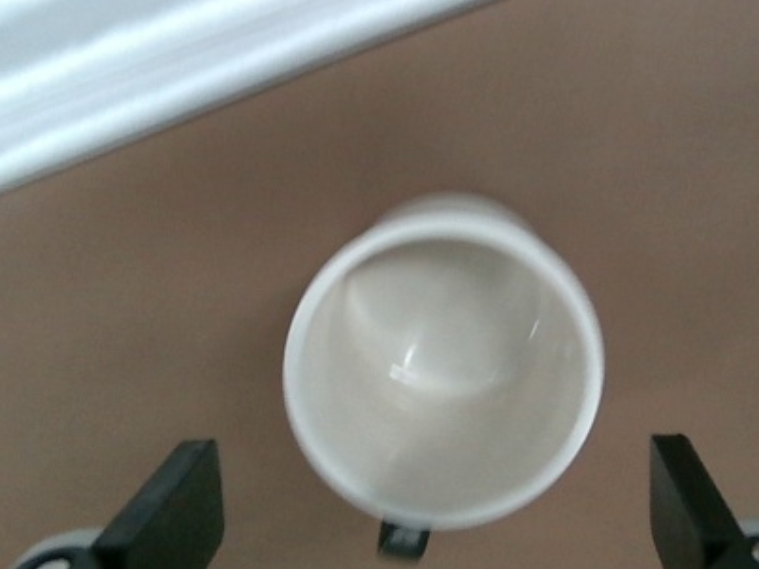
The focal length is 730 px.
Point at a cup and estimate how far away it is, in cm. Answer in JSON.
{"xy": [445, 366], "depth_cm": 29.6}
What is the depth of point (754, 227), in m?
0.298
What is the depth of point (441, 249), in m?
0.290
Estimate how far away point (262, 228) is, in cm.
29.6
